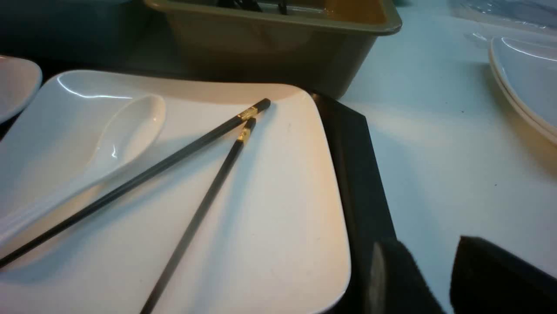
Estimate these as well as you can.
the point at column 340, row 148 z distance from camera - 33.0 cm
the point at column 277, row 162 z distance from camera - 32.4 cm
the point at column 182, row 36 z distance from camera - 35.5 cm
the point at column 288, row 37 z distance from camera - 34.9 cm
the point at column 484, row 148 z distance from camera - 38.2 cm
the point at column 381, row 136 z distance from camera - 38.0 cm
